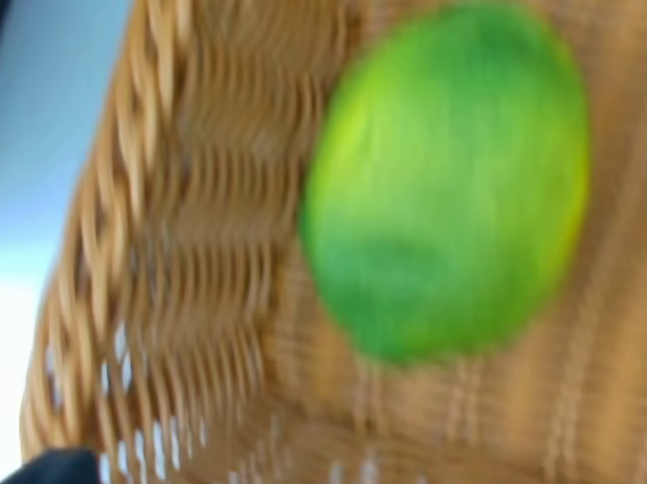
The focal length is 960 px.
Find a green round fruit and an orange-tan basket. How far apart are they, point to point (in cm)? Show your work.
Green round fruit: pixel (448, 174), depth ≈ 19.2 cm
Orange-tan basket: pixel (187, 255), depth ≈ 20.8 cm
Gap across the image ≈ 5.9 cm
Depth gap = 20.8 - 19.2 = 1.6 cm
Total distance = √(gap across the image² + depth gap²) = √(5.9² + 1.6²) = 6.1 cm
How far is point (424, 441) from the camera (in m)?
0.25
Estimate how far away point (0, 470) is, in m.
0.26
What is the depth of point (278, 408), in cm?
24.7
